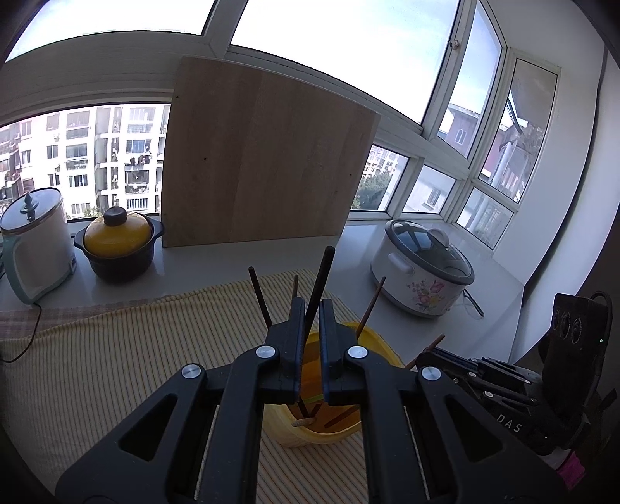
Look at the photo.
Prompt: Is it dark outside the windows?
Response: No, it's daylight.

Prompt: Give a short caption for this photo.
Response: Robot gripper above a striped cloth by a kitchen window

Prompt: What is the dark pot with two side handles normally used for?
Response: Cooking food

Prompt: How far does the floral rice cooker near [422, 268] sit from the spot at [299, 273]?
Response: about 0.267m

